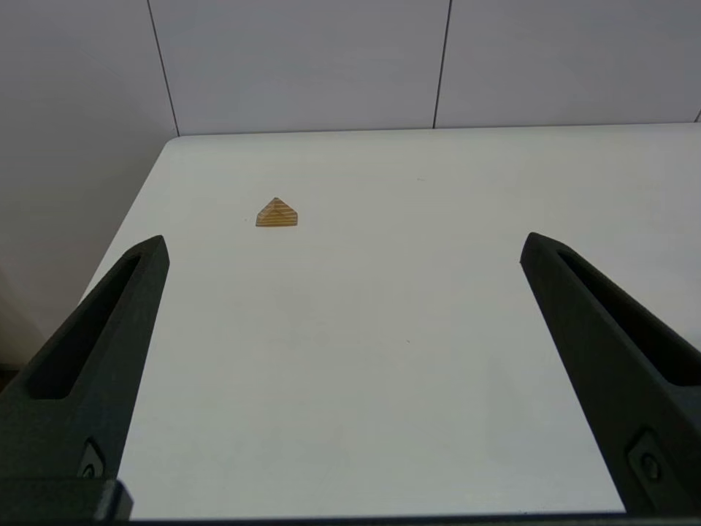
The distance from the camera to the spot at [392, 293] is forty-six centimetres.
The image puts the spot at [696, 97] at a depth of seventy-four centimetres.
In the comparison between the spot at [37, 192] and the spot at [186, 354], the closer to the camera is the spot at [186, 354].
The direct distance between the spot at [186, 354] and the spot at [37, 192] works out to fifty-nine centimetres.
